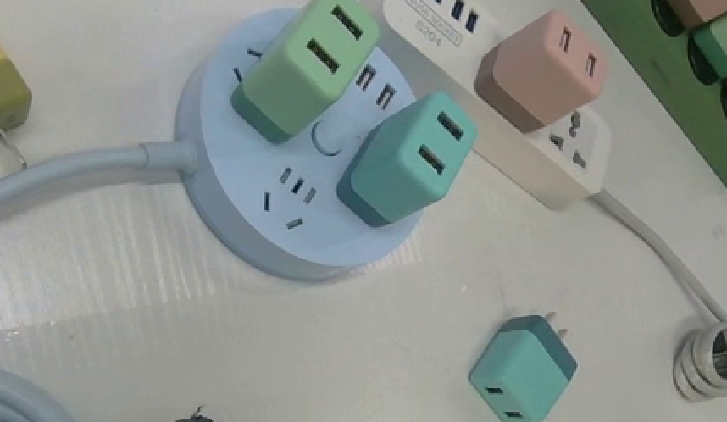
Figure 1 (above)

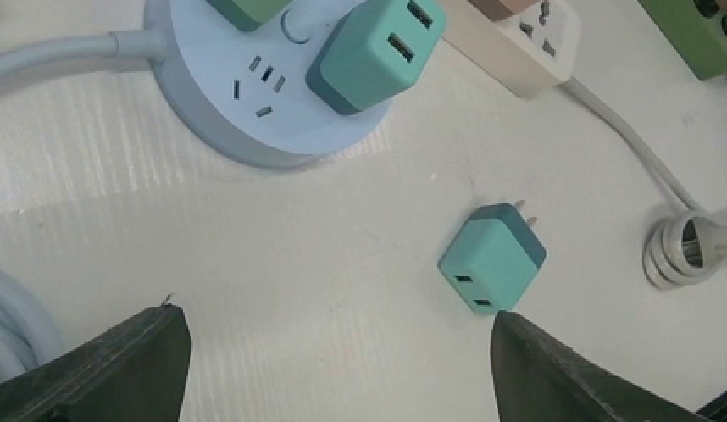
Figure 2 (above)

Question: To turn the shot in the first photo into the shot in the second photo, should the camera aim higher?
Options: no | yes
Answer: no

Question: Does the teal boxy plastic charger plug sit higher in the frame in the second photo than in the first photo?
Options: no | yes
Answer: yes

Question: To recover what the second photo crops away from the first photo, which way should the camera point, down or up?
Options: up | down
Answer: up

